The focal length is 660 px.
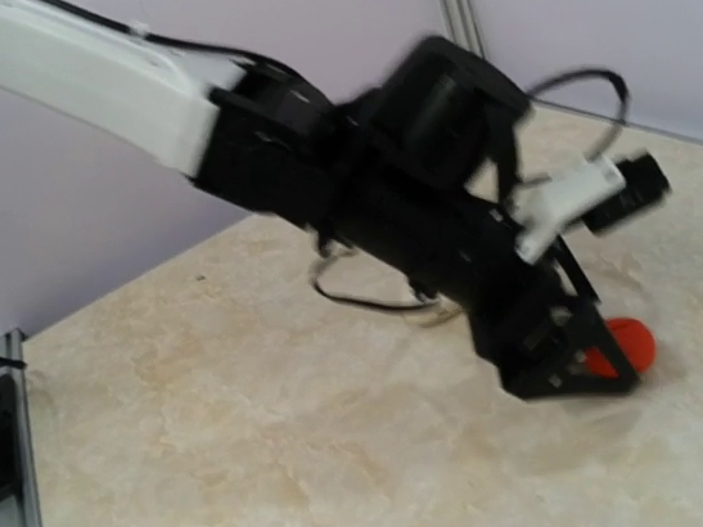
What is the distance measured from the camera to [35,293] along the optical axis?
2.552ft

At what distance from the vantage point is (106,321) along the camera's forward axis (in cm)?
71.0

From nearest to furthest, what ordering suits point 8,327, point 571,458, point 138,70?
1. point 138,70
2. point 571,458
3. point 8,327

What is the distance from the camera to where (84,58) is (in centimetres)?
32.2

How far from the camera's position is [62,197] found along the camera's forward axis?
0.75 metres

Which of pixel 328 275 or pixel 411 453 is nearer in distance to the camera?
pixel 411 453

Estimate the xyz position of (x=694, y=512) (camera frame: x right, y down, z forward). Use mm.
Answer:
(187, 135, 322)

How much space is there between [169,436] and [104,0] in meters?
0.50

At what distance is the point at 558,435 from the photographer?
15.67 inches

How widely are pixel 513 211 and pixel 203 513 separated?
0.949ft

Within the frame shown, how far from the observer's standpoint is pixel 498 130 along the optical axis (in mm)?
319

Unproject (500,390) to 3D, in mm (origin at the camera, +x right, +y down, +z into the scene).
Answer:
(103, 88, 446)

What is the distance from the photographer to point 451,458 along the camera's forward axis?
0.41 meters

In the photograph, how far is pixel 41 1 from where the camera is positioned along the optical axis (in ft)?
1.08

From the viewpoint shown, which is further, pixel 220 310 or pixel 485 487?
pixel 220 310

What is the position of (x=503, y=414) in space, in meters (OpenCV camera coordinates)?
(0.101, 0.101, 0.428)

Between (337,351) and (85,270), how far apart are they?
16.62 inches

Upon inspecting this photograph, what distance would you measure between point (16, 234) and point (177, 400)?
1.169 feet

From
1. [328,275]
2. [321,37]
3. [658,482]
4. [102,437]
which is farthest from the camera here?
[321,37]

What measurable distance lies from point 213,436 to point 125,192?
407 mm

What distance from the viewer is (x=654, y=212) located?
0.56 m

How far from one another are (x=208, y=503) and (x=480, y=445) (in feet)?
0.63

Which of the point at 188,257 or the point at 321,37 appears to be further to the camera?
the point at 321,37
